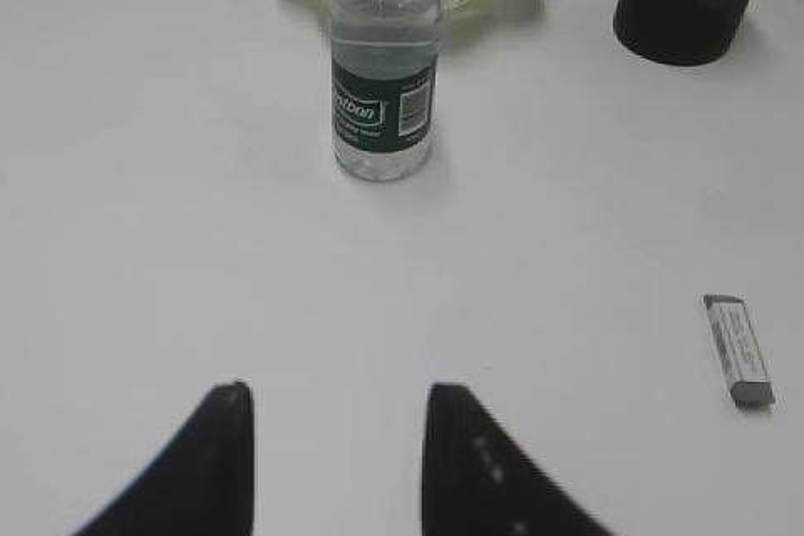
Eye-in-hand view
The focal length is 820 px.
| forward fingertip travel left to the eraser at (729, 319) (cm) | 26.3 |
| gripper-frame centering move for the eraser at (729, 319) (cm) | right by 19.6, then down by 11.2 |
